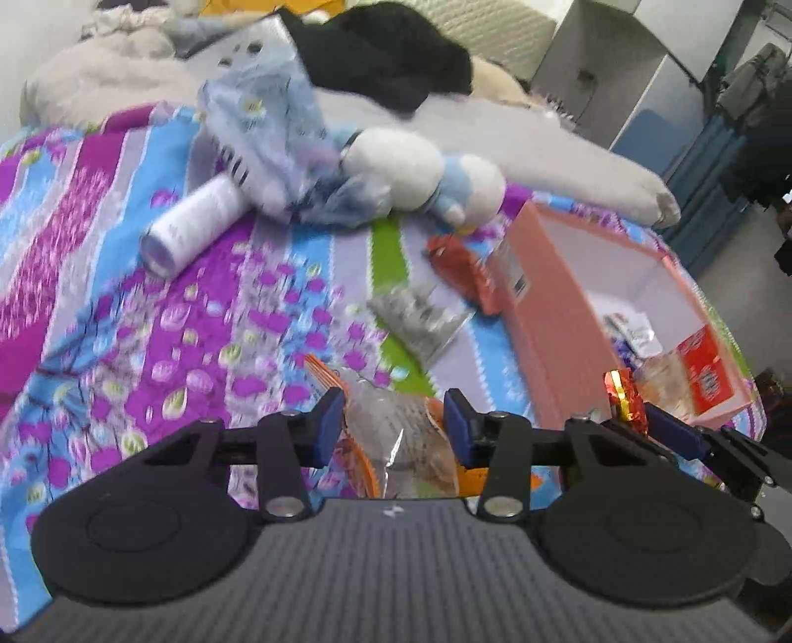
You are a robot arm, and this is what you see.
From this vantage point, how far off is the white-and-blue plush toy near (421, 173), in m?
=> Roughly 0.451 m
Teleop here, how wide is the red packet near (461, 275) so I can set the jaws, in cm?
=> Roughly 4.9 cm
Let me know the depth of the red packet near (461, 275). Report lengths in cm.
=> Roughly 44.1 cm
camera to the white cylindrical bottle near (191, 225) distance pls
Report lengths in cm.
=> Roughly 32.1 cm
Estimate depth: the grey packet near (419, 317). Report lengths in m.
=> Roughly 0.376 m
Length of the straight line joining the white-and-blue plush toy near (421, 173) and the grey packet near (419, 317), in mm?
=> Roughly 196 mm
